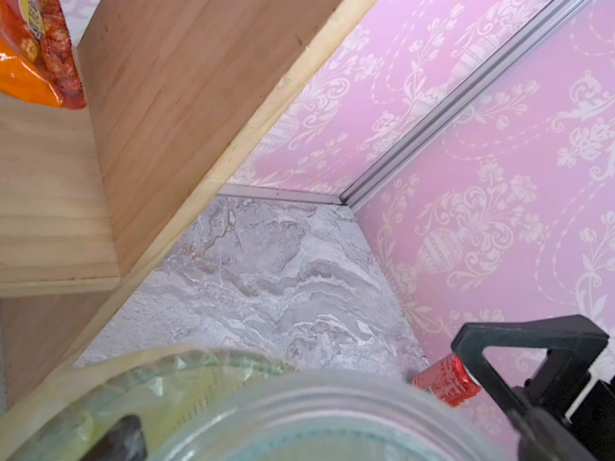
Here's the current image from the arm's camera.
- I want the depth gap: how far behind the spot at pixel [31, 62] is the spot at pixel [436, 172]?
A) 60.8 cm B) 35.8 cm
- A) 60.8 cm
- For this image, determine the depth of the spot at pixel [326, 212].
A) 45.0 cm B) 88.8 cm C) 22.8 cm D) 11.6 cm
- B) 88.8 cm
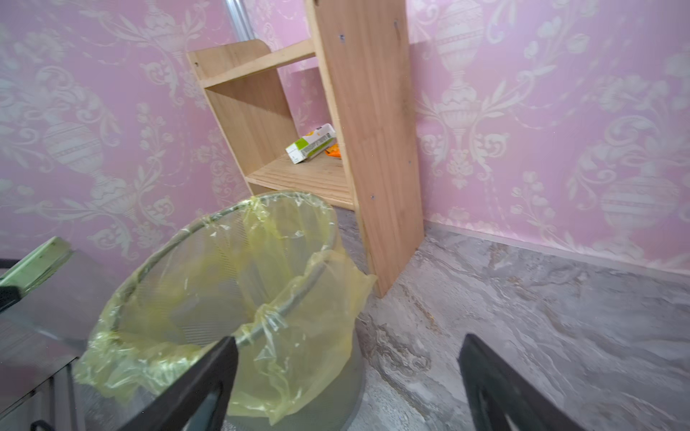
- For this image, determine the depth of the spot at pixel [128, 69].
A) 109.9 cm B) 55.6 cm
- B) 55.6 cm
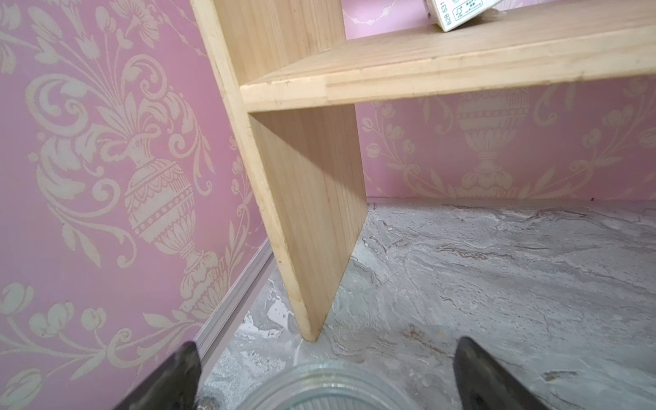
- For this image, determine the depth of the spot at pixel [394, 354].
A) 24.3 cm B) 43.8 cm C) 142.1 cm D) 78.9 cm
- A) 24.3 cm
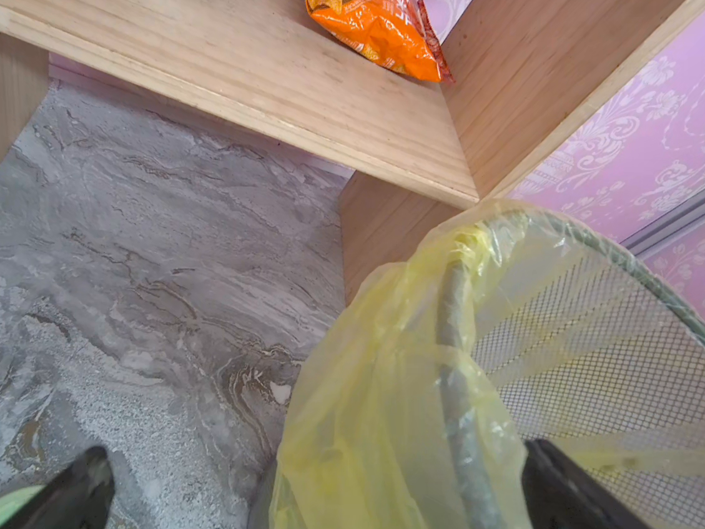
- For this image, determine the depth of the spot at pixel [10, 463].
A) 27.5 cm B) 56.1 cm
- A) 27.5 cm
